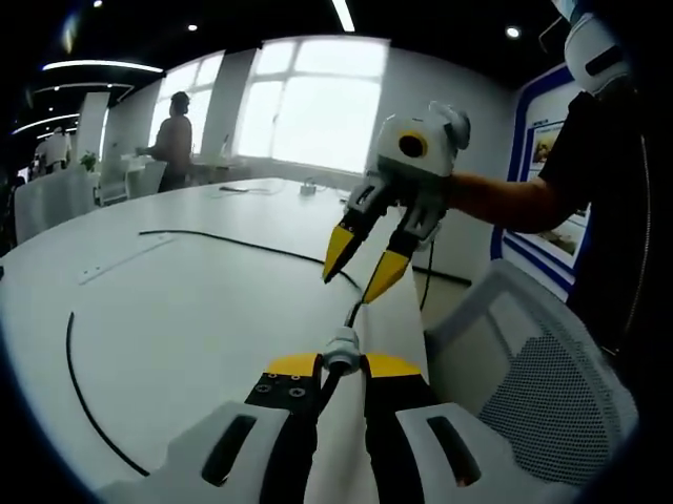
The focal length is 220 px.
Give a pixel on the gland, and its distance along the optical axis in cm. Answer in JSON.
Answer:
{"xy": [340, 348], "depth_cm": 11.9}

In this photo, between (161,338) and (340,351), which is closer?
(340,351)

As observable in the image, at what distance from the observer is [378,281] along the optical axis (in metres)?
0.17

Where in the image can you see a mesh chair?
(535, 389)

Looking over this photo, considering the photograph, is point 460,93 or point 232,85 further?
point 232,85

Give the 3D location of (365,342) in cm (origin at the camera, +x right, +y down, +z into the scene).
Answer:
(3.4, 11.9, 28.3)

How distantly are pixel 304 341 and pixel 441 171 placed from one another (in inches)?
9.72

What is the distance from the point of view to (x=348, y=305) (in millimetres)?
360

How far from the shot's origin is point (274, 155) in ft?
7.94

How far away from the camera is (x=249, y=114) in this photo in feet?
7.50

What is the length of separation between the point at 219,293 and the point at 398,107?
7.964ft

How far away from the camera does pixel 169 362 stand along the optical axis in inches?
6.75

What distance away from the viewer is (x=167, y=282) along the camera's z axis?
29.3 centimetres

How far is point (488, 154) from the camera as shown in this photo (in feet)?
6.00

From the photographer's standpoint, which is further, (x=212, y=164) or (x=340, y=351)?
(x=212, y=164)

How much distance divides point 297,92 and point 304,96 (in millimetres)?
115

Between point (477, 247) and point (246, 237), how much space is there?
2515 millimetres

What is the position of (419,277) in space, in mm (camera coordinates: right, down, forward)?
(879, 261, 2371)

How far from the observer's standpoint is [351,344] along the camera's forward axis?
4.86 inches
